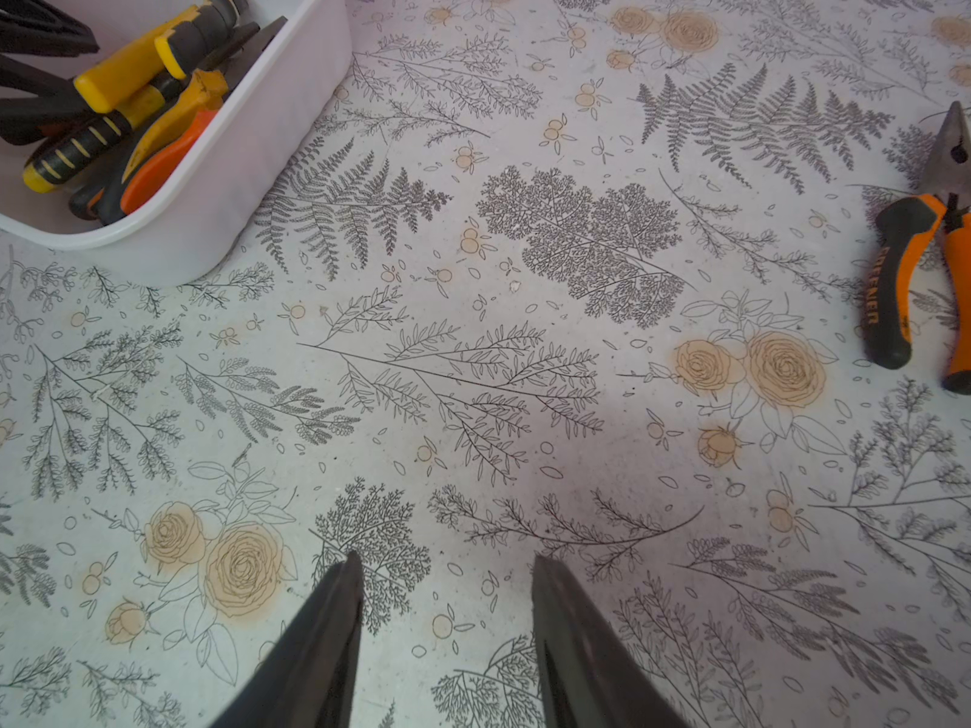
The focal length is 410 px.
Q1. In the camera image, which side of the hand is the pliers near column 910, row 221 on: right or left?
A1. right

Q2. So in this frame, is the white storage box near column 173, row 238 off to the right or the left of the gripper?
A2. left

